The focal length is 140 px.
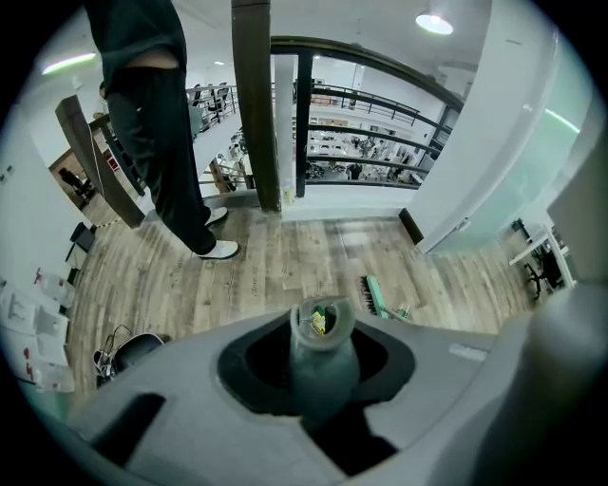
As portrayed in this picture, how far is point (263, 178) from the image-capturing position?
33.52 inches

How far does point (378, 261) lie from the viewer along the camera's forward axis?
920 mm

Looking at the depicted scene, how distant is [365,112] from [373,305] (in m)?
7.459

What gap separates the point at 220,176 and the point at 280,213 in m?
2.931

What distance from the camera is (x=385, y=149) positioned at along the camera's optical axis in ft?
15.744

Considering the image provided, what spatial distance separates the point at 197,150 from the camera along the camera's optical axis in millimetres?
2002

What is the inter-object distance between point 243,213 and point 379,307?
3.641 feet

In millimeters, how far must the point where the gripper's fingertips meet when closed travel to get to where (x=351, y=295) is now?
764

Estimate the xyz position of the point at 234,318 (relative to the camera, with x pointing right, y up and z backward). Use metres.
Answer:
(-0.393, -0.416, -0.671)

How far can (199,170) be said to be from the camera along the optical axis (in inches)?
82.84

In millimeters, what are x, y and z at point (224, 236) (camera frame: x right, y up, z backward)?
(-597, 34, -956)

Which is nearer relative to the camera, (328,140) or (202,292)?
(202,292)

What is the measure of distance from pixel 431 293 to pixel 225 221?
1624 mm

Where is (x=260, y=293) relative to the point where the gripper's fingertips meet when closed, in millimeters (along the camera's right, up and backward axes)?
(-269, -242, -651)

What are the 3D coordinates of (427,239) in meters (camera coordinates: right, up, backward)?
(0.919, 0.014, -0.908)

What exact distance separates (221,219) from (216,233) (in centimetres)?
14.2

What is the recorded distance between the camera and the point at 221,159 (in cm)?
341.2

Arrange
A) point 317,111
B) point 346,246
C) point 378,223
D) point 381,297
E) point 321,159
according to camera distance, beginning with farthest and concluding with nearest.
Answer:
point 317,111 → point 378,223 → point 346,246 → point 321,159 → point 381,297

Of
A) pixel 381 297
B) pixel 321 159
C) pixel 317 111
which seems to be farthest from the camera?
pixel 317 111

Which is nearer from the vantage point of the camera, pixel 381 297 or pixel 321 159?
pixel 381 297

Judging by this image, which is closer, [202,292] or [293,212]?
[202,292]

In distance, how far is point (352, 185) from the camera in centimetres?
118.3

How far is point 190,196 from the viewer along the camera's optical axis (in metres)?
0.541

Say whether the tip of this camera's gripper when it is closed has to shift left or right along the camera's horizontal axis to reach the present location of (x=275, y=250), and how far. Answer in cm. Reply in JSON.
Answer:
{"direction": "left", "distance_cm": 21.9}

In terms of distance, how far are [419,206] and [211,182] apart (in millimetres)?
3471

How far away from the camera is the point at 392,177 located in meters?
4.700

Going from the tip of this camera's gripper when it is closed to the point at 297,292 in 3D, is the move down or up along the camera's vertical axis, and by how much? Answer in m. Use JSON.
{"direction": "down", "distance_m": 0.236}
